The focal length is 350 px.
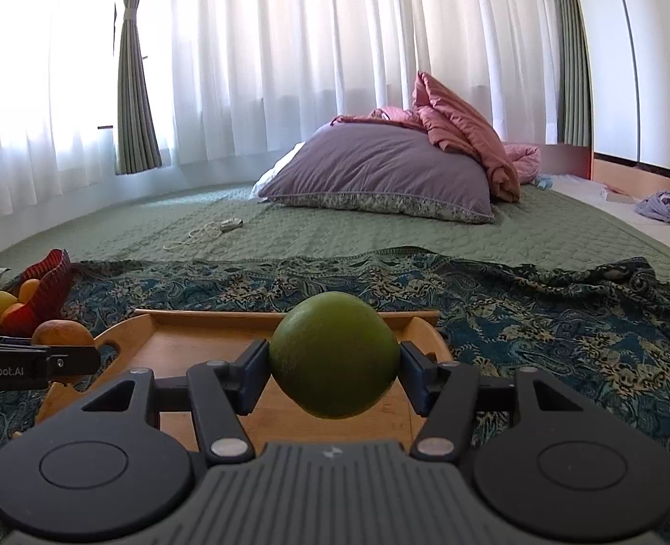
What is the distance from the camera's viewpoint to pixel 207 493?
0.044 meters

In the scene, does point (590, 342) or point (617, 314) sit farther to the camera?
point (617, 314)

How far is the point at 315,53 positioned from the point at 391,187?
3.185ft

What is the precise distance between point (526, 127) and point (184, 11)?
1772 millimetres

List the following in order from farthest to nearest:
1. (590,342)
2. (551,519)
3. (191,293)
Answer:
1. (191,293)
2. (590,342)
3. (551,519)

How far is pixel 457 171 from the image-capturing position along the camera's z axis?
830 millimetres

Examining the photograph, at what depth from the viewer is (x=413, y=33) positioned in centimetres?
128.8

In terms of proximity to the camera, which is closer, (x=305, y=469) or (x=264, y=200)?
(x=305, y=469)

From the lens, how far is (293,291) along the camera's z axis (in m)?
0.486

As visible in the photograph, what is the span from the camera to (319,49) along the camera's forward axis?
137.9 centimetres

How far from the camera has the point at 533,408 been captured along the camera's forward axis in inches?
2.62

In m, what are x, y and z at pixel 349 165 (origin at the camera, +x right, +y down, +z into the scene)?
(0.040, -0.287, 0.925)

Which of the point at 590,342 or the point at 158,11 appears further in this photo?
the point at 158,11

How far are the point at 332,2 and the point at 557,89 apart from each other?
3.712 ft

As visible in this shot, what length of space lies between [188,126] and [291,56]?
61.3 cm

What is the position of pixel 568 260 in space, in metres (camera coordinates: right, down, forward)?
(0.407, -0.017, 0.519)

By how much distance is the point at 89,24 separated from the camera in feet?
3.674

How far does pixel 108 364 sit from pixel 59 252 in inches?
11.35

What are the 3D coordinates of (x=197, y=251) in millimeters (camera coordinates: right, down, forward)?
(-287, -43, 703)

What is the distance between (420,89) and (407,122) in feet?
0.451

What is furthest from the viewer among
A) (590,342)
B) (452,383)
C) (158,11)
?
(158,11)

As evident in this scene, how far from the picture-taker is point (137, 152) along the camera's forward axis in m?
1.454

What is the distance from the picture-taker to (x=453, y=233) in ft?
2.322
